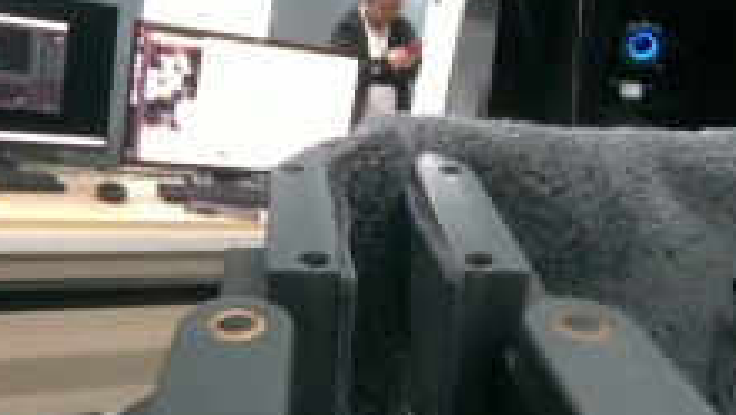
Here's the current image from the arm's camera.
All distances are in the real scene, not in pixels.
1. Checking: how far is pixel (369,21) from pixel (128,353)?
Approximately 6.5ft.
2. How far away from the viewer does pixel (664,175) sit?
Approximately 0.5ft.
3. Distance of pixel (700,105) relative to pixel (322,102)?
Approximately 3.0ft.
